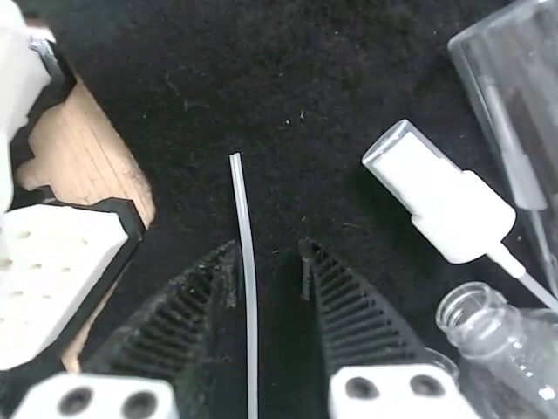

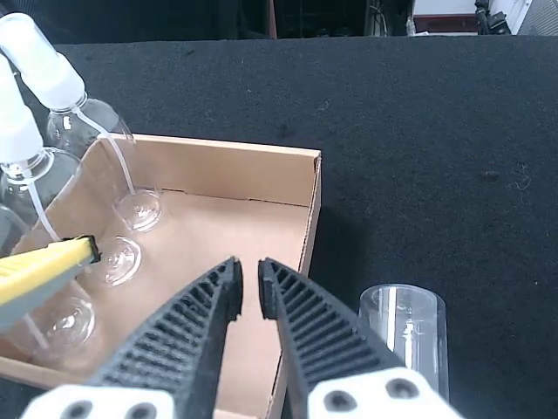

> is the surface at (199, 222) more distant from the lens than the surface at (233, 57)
no
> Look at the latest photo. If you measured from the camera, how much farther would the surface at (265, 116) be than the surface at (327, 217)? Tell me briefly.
Estimated 63 mm.
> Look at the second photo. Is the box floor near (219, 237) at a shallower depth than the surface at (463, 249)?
no
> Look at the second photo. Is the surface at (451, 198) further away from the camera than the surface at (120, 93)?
no
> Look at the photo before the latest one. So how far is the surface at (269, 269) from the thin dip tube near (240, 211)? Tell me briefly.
Around 22 mm, point to point.
